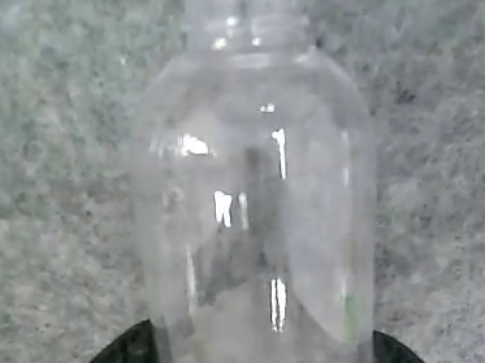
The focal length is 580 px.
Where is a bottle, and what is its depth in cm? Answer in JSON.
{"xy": [255, 176], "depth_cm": 11.4}
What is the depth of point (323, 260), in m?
0.123
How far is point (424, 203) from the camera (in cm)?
12.9
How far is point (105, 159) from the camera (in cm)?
12.2
